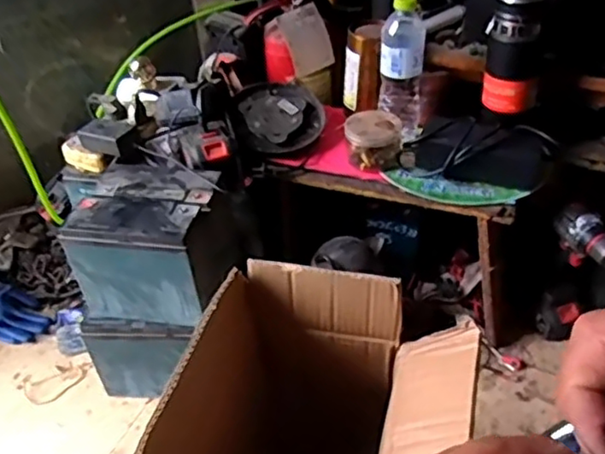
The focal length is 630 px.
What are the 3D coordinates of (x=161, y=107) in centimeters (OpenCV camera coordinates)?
(-22.6, -19.1, 101.6)

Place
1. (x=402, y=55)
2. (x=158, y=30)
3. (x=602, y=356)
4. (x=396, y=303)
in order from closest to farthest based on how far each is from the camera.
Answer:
(x=602, y=356) < (x=396, y=303) < (x=402, y=55) < (x=158, y=30)

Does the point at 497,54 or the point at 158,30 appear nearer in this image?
the point at 497,54

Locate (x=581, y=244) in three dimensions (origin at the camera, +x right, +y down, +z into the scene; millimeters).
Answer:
(413, 26, 941)

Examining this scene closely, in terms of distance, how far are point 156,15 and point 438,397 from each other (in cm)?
86.8

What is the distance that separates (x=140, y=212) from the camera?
85.1cm

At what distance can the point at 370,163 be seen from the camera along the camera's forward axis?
3.183 feet

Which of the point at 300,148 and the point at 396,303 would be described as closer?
the point at 396,303

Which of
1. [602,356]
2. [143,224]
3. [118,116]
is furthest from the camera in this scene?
[118,116]

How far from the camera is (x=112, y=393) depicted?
1.030 metres

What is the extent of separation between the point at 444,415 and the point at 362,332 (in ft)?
0.451

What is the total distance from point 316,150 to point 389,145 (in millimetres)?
135

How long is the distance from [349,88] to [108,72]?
48.2cm

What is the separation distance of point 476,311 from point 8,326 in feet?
2.755

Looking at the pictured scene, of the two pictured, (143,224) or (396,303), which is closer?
(396,303)

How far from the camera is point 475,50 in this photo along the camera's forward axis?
1.048m

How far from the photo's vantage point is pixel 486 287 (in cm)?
99.0

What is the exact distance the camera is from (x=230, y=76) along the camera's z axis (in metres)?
1.105

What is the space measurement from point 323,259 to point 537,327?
1.382 ft

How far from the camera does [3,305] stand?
1.185m

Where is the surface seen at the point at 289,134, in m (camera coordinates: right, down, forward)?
(-0.021, -0.150, 1.024)

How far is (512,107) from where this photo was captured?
3.148 feet

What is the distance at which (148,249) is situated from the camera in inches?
32.43
